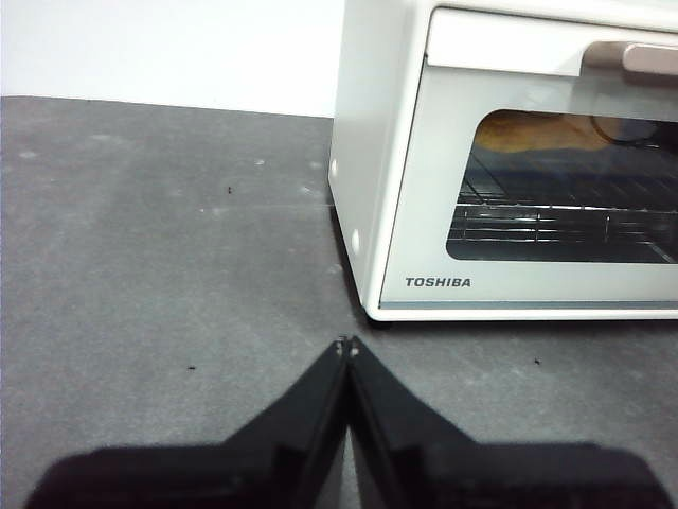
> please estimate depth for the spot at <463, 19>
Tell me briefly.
Roughly 0.202m.
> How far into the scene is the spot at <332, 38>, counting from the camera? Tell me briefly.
0.664m or so.
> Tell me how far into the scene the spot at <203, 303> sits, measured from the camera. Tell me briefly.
Looks like 0.324m.
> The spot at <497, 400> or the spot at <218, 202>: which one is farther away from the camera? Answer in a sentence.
The spot at <218, 202> is more distant.
